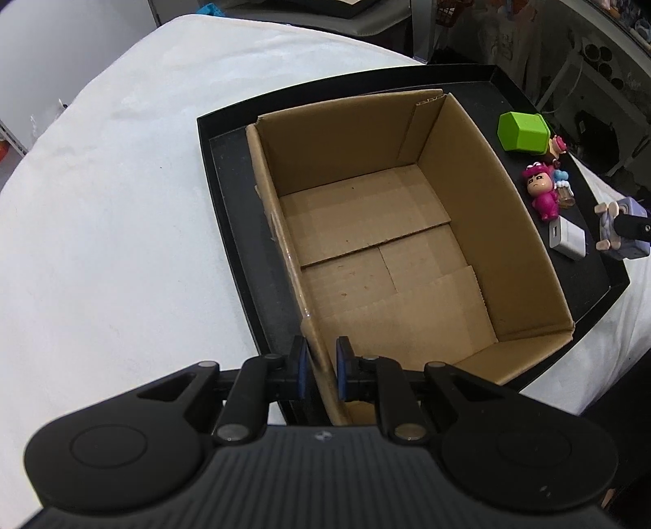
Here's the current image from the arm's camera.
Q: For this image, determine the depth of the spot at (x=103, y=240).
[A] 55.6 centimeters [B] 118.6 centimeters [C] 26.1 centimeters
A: C
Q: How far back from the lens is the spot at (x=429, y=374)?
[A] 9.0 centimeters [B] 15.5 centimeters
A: A
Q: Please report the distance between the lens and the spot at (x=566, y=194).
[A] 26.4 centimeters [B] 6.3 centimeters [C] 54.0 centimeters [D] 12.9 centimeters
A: A
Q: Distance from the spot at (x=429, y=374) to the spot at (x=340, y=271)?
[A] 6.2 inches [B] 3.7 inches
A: A
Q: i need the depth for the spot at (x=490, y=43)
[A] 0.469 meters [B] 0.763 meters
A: A
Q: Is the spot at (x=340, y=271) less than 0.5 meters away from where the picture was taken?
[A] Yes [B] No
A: A
